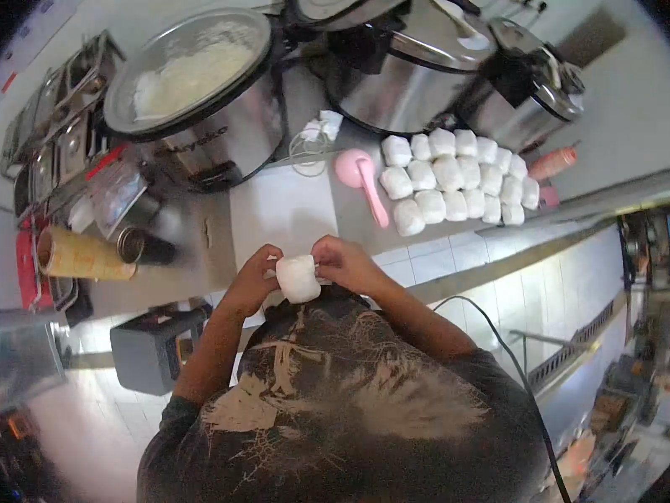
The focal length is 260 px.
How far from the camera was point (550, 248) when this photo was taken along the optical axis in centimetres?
155.2

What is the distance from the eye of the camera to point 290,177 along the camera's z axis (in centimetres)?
61.2

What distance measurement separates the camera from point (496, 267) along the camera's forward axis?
5.143 feet

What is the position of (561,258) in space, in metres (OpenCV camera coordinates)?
(1.939, 0.042, 1.564)

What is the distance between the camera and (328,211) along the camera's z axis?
0.610 meters

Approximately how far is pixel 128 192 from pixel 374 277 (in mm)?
582

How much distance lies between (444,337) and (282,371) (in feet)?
0.850

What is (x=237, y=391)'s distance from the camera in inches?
9.40

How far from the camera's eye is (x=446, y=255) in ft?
4.950

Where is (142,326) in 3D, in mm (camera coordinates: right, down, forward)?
(-885, 331, 899)

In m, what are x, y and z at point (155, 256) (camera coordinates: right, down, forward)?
(-0.508, 0.010, 0.597)

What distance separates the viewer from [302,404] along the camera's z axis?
0.707 feet

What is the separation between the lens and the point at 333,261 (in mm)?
474

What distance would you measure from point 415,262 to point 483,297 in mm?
583

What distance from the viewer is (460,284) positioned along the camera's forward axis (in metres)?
1.482
